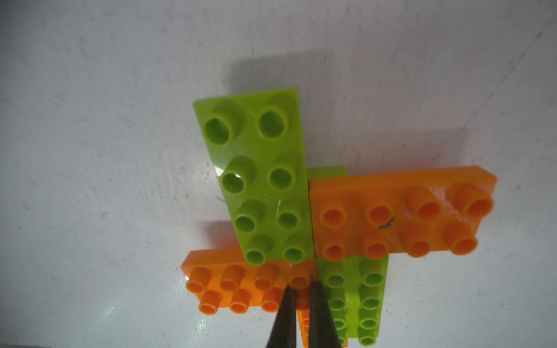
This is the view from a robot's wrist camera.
- Tap the lime green brick at pixel [250, 125] on its left side, camera view. Does the lime green brick at pixel [250, 125] end up closer or farther, relative to the orange lego brick at pixel [416, 213]?
[a] farther
[b] closer
- b
- If the orange lego brick at pixel [416, 213] rolls and bumps the lime green brick at pixel [250, 125], does the lime green brick at pixel [250, 125] get pushed right or left as the camera sees it?
[a] right
[b] left
- b
